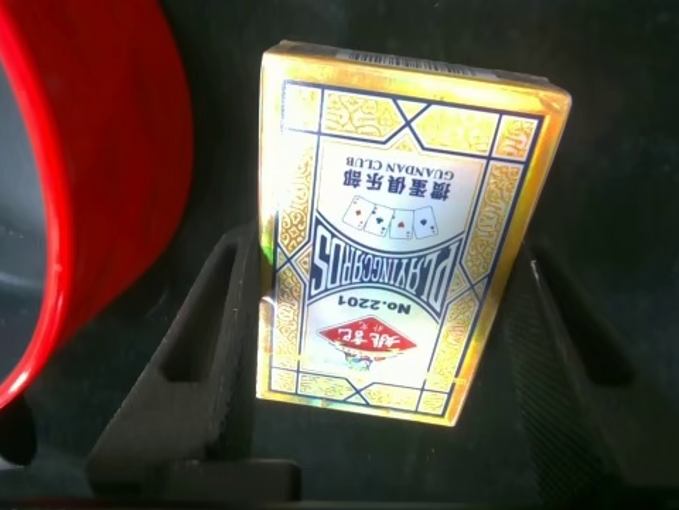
I'd like the distance from the camera to the point at x=351, y=172. A rough figure will do.
Answer: 0.11 m.
Using depth, how far is the point at x=180, y=366 from the point at x=351, y=172? A rough figure will do.
Answer: 0.06 m.
which one closer to camera, the point at x=582, y=308 or the point at x=425, y=428?
Answer: The point at x=582, y=308.
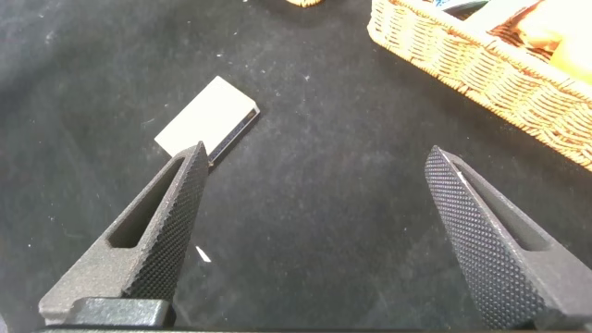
I'd like the distance from the camera to the point at x=117, y=117. A rough figure will do.
Answer: 0.36 m.
Using depth, how far is the point at x=146, y=268 from the point at x=208, y=261? A rough figure will do.
Answer: 0.20 m.
which one closer to camera, the point at x=138, y=239 or the point at x=560, y=54?
Answer: The point at x=138, y=239.
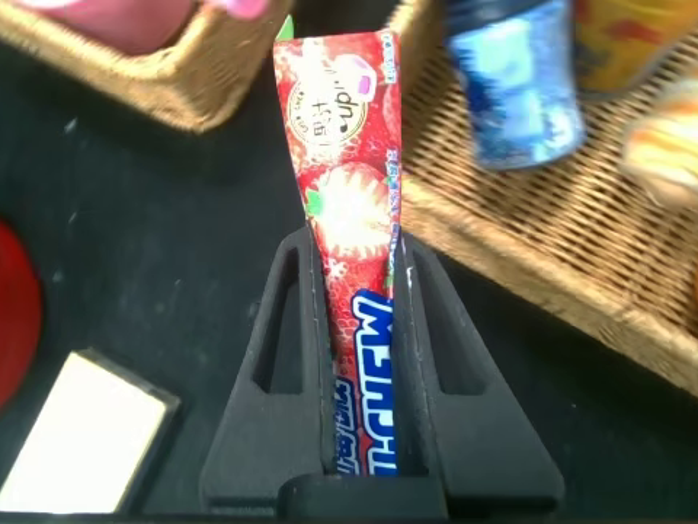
I'd like the distance from the camera to the point at x=19, y=29. A rough figure will do.
Answer: 0.22 m.
Using depth, how far is the point at x=455, y=221 from the point at x=543, y=198? A rough figure will do.
Answer: 0.09 m.
which one closer to camera, the point at x=297, y=80 or the point at x=519, y=191?
Answer: The point at x=297, y=80.
